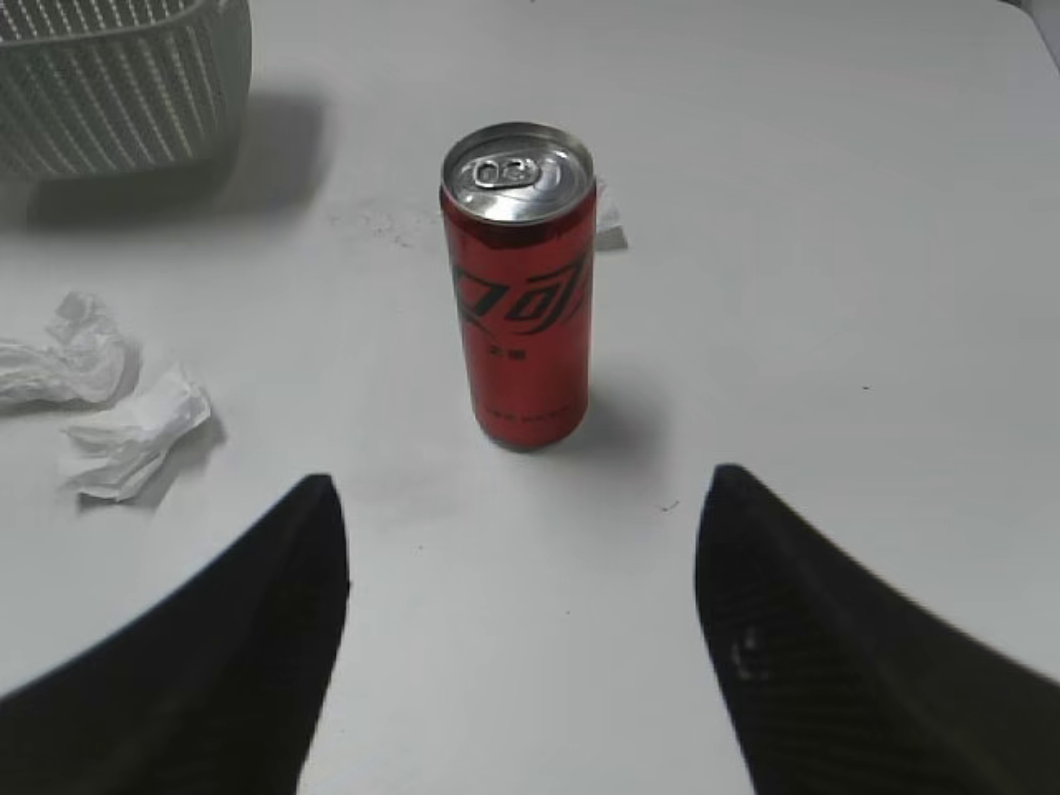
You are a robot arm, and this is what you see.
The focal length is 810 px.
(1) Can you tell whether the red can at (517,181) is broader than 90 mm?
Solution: No.
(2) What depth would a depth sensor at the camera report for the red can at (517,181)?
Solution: 281 mm.
